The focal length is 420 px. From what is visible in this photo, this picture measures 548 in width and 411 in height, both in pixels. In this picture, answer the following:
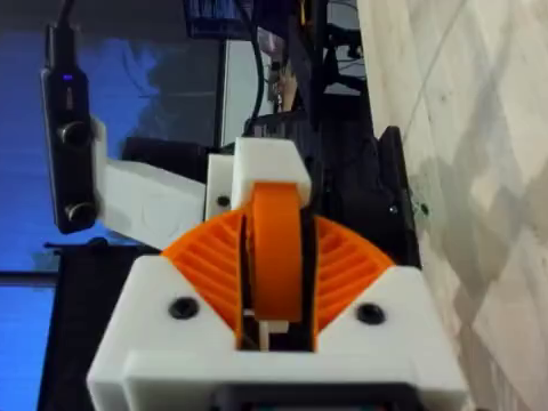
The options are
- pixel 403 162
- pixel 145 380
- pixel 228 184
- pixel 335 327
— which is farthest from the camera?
pixel 403 162

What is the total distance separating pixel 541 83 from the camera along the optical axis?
24.8 cm

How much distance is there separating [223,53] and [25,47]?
1.214 metres

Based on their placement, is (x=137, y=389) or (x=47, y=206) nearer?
(x=137, y=389)

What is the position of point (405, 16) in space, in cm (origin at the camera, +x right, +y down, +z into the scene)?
(14.0, -20.1, 44.4)

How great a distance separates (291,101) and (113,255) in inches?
42.73

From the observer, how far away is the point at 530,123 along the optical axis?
0.256m

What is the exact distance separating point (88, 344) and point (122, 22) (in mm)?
2151

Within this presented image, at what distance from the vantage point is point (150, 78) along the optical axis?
271.4cm

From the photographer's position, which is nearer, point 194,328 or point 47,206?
point 194,328

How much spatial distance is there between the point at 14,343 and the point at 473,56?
2.338 m

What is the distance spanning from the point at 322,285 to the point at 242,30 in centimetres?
225.2

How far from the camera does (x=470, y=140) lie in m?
0.317

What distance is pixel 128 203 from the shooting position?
0.294 m

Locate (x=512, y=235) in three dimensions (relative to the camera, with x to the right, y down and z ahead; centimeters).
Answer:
(15.1, 1.9, 26.9)

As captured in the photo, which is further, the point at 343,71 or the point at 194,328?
the point at 343,71

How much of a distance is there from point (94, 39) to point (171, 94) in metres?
0.669

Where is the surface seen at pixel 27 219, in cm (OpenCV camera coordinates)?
(-130.9, 7.6, 219.0)

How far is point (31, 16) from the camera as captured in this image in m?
2.557

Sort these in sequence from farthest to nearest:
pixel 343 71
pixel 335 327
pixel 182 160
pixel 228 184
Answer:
pixel 343 71, pixel 182 160, pixel 228 184, pixel 335 327

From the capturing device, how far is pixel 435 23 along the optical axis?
1.247ft

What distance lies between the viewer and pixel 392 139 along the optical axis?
444 millimetres

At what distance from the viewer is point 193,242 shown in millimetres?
147
